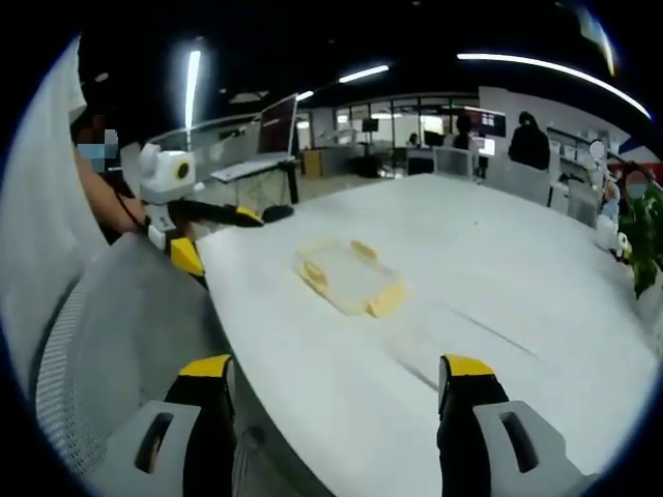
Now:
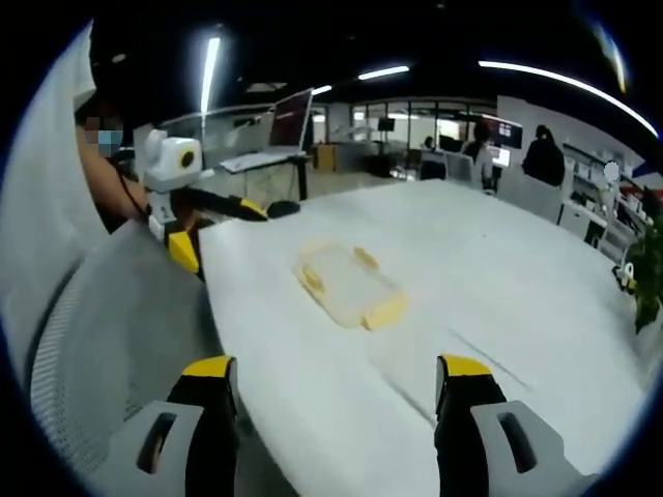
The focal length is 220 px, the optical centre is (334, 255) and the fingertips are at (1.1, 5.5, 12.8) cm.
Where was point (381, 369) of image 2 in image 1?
[388, 351]
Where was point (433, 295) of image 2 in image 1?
[432, 279]
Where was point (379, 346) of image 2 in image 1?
[385, 330]
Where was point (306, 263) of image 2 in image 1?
[306, 260]
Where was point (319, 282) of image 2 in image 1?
[322, 275]
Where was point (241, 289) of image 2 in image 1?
[243, 291]
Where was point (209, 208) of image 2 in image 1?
[206, 218]
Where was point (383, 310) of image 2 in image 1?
[386, 297]
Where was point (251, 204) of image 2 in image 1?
[246, 210]
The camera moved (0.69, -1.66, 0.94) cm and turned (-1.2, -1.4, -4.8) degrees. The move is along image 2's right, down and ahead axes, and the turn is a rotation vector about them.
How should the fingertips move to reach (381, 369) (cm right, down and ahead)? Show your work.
Same point in image 1: (388, 351)
Lens distortion: too large to triangulate
Depth ≈ 20.4 cm
Right of the camera ≈ 4.9 cm
Down from the camera ≈ 11.9 cm
From the fingertips = (right, down, depth) − fingertips = (4.9, 11.9, 20.4) − (1.1, 5.5, 12.8) = (3.8, 6.4, 7.6) cm
Between the fingers? no
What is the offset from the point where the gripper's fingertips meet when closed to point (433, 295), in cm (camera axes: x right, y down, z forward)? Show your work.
Same point in image 1: (432, 279)
Lens distortion: too large to triangulate
Depth ≈ 29.9 cm
Right of the camera ≈ 14.7 cm
Down from the camera ≈ 6.0 cm
From the fingertips = (right, down, depth) − fingertips = (14.7, 6.0, 29.9) − (1.1, 5.5, 12.8) = (13.6, 0.5, 17.1) cm
Between the fingers? no
